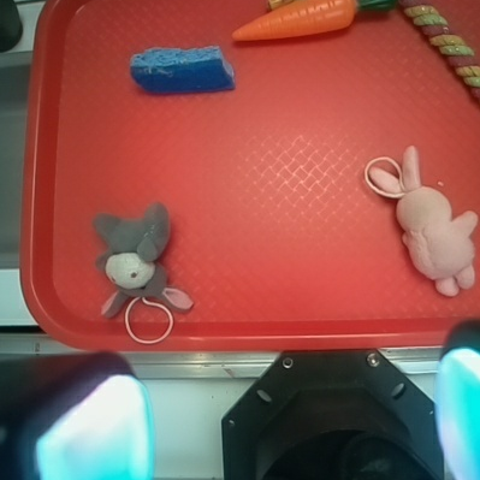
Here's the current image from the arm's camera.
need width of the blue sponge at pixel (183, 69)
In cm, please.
The width of the blue sponge at pixel (183, 69) is 3.2 cm.

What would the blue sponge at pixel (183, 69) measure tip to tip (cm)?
Lengthwise, the blue sponge at pixel (183, 69) comes in at around 7.3 cm.

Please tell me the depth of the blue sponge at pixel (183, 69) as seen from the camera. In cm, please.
As far as I can tell, the blue sponge at pixel (183, 69) is 28.0 cm from the camera.

